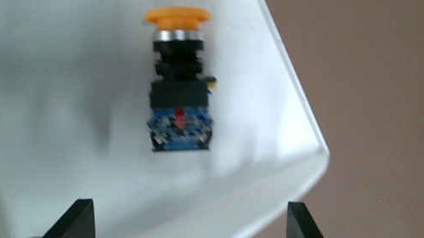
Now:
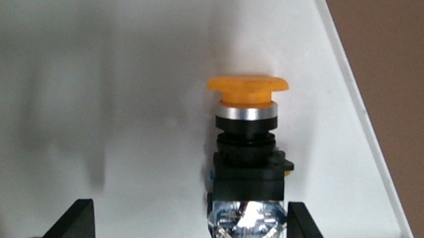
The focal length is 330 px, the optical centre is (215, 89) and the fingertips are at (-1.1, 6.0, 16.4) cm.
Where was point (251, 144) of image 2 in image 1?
[180, 61]
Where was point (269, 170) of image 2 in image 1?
[195, 82]
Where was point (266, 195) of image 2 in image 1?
[193, 103]
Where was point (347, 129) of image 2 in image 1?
[269, 60]
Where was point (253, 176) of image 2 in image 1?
[182, 87]
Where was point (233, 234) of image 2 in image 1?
[168, 137]
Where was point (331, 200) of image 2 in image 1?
[259, 119]
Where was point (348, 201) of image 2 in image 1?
[273, 120]
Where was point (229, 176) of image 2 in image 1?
[162, 88]
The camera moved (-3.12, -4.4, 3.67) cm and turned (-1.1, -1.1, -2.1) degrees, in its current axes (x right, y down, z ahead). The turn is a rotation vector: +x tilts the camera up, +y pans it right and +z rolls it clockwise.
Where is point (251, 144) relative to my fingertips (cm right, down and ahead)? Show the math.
Same point in image 1: (180, 61)
Lens distortion: small
With the camera's turn undone = (180, 61) rotated by (1.1, 1.1, 2.1) degrees = (187, 54)
Disparity in y = 54 - 144 = -90 px
Pixels from centre = 54 - 89 = -35 px
Depth = (focal length * move down - pixels from centre * move ahead) / disparity = (330 * (-4.4) - (-35) * 3.67) / (-90) = (-1452 - (-128.45)) / (-90) = -1323.55 / (-90) = 14.7 cm
Right of the camera = (x - centre x) * depth / focal length = (251 - 215) * 14.7 / 330 = 1.6 cm
Down from the camera = (y - centre y) * depth / focal length = (144 - 89) * 14.7 / 330 = 2.5 cm
From the fingertips = (right, down, depth) - fingertips = (1.6, 2.5, 14.7) - (-1.1, 6.0, 16.4) = (2.7, -3.5, -1.7) cm
Between the fingers? no
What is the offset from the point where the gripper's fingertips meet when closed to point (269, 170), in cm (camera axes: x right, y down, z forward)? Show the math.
Same point in image 1: (195, 82)
Lens distortion: small
With the camera's turn undone = (195, 82) rotated by (1.1, 1.1, 2.1) degrees = (202, 75)
Disparity in y = 75 - 170 = -95 px
Pixels from centre = 75 - 89 = -14 px
Depth = (focal length * move down - pixels from centre * move ahead) / disparity = (330 * (-4.4) - (-14) * 3.67) / (-95) = (-1452 - (-51.38)) / (-95) = -1400.62 / (-95) = 14.7 cm
Right of the camera = (x - centre x) * depth / focal length = (269 - 215) * 14.7 / 330 = 2.4 cm
Down from the camera = (y - centre y) * depth / focal length = (170 - 89) * 14.7 / 330 = 3.6 cm
From the fingertips = (right, down, depth) - fingertips = (2.4, 3.6, 14.7) - (-1.1, 6.0, 16.4) = (3.5, -2.4, -1.7) cm
Between the fingers? no
